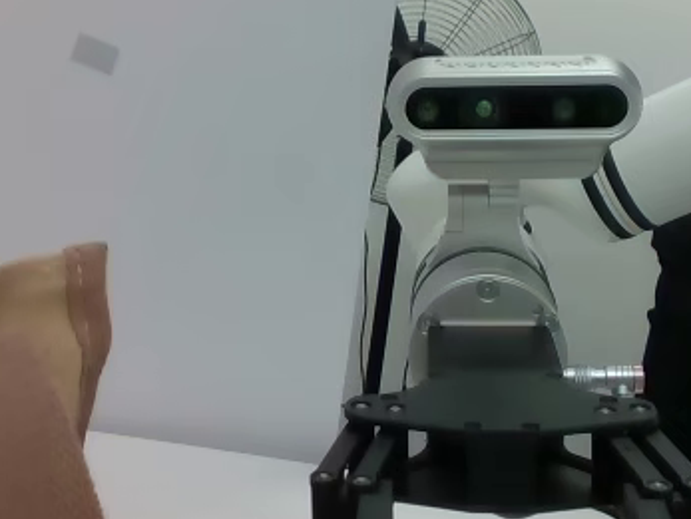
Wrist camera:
The fan at column 459, row 28 and the spot at pixel column 206, row 402: which is further from the camera? Reply in plain English. -> The fan at column 459, row 28.
What distance separates the spot at pixel column 182, row 140 from the fan at column 459, row 28? No need to be exact. Reply in plain English. -> It comes to 169 cm.
Checking: how far is the spot at pixel column 140, row 516 from my camera right now? No need to be exact. Reply in plain English. -> About 72 cm from the camera.
Of the spot at pixel column 626, row 335 and the spot at pixel column 182, row 140, which lies nearer to the camera? Reply in plain English. -> The nearer one is the spot at pixel column 182, row 140.
How much distance separates the camera from the spot at pixel column 52, row 162? No need to be exact. Reply in plain English. -> It's 85 cm away.
